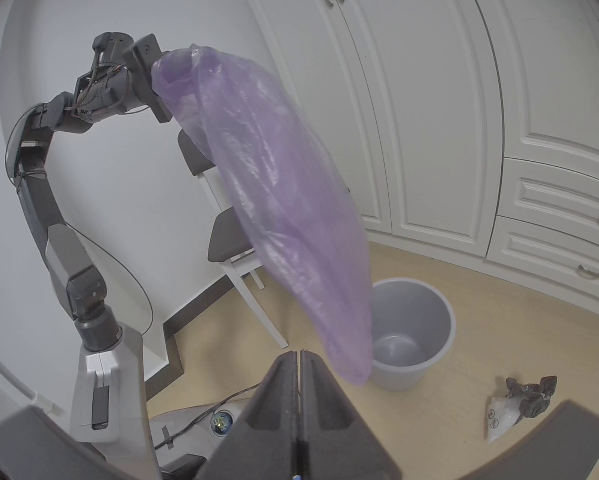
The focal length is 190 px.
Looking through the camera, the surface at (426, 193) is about 62.1 cm away.
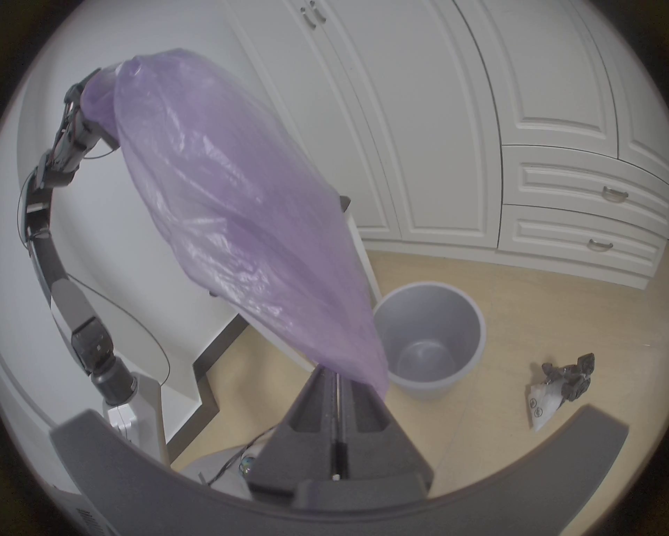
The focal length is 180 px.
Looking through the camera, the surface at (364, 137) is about 56.0 cm away.
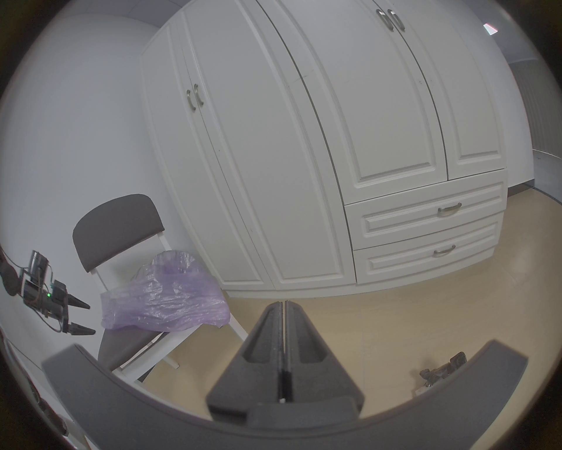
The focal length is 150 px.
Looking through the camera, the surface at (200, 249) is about 80.5 cm away.
